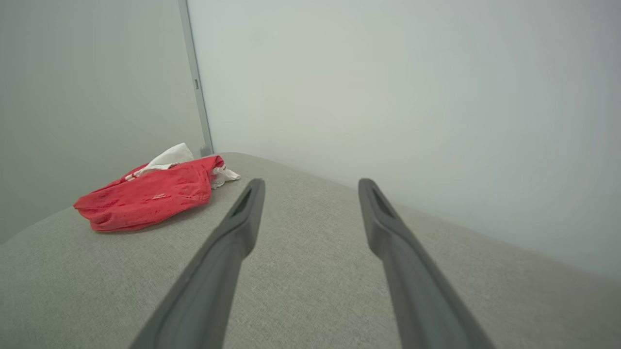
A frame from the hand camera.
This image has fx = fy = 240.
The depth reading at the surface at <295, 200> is 43.0 cm.
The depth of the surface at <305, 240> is 33.4 cm.
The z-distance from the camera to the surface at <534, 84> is 37.9 cm.
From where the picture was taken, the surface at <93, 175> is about 74.1 cm away.
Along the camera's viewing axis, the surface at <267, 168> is 56.3 cm out.
